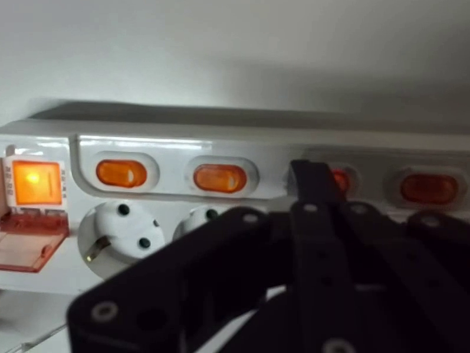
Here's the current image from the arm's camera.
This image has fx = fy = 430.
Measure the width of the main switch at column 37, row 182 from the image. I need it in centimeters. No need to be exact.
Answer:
2
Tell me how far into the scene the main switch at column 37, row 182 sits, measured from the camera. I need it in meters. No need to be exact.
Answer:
0.19
